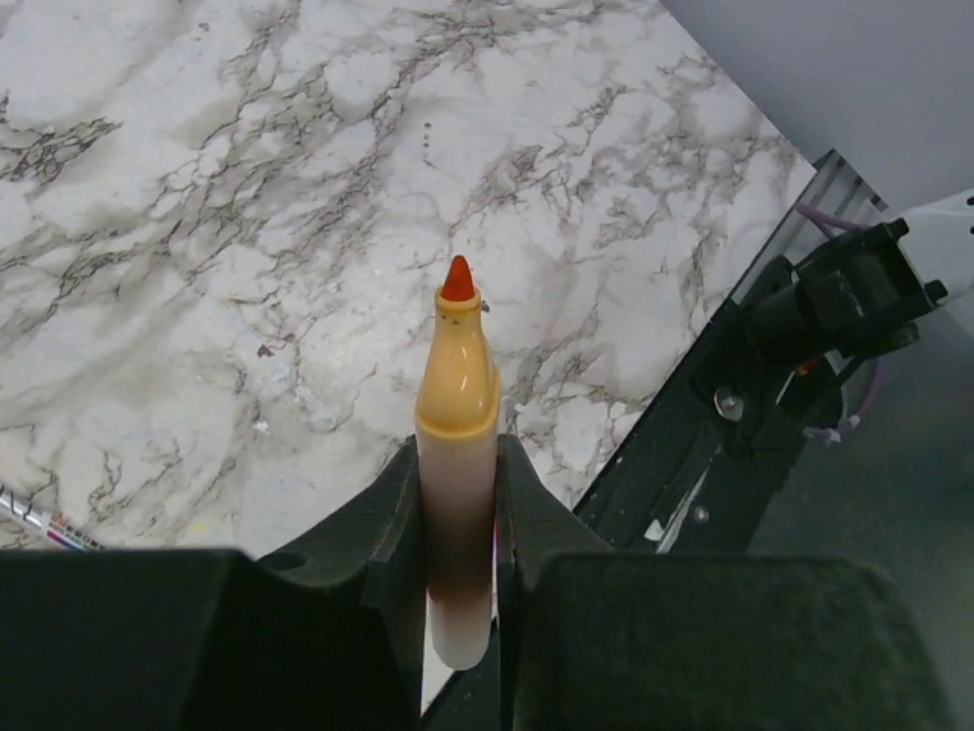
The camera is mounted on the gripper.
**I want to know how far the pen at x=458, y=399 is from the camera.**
Along the camera's viewing axis, the pen at x=458, y=399 is 97 millimetres out.

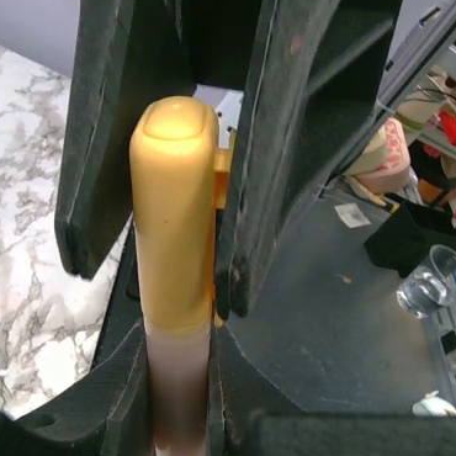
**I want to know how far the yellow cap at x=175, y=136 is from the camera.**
Along the camera's viewing axis, the yellow cap at x=175, y=136 is 76 millimetres out.

